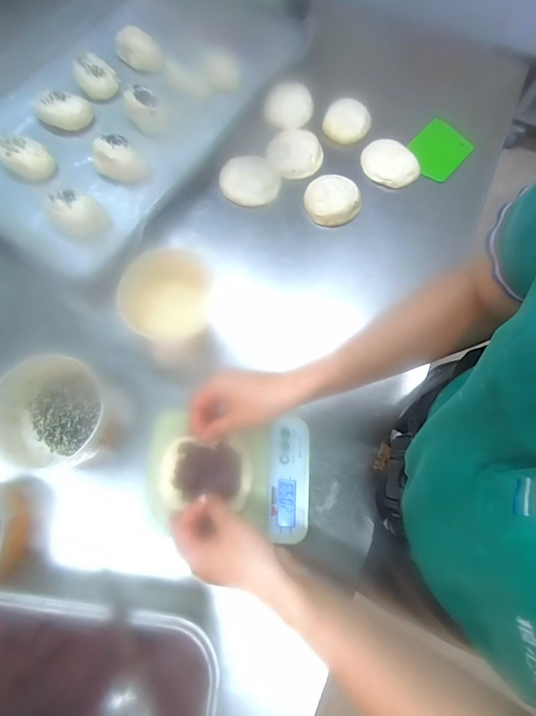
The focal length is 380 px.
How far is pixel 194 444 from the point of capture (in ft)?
1.425

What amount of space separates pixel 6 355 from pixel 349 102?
69.1cm

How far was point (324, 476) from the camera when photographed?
48.3cm

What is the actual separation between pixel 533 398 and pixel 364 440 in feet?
1.060

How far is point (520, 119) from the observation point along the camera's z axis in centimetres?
157.1

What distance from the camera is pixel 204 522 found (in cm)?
37.0

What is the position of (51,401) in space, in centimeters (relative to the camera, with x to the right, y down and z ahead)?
(-27.7, 5.6, 48.8)

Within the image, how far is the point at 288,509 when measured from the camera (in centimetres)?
45.3

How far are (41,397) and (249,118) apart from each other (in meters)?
0.566

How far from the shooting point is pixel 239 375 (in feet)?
1.305

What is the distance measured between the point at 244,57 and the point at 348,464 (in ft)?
2.714

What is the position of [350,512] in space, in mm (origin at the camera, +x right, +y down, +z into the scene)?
(100, 188, 466)

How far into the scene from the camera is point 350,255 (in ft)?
1.952

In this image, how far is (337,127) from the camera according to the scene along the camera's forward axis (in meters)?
0.671

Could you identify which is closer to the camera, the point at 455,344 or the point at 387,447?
the point at 455,344

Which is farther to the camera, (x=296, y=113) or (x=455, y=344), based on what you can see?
(x=296, y=113)

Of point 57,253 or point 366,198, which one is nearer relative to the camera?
point 57,253

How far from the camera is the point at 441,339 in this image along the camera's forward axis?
0.366 metres

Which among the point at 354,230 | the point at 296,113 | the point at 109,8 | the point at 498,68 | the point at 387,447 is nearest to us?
the point at 387,447

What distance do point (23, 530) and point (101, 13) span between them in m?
1.000

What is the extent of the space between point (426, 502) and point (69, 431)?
0.414 meters

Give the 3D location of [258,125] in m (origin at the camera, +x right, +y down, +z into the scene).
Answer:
(-0.016, -0.411, 0.676)

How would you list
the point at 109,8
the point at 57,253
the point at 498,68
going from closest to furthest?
the point at 57,253
the point at 109,8
the point at 498,68
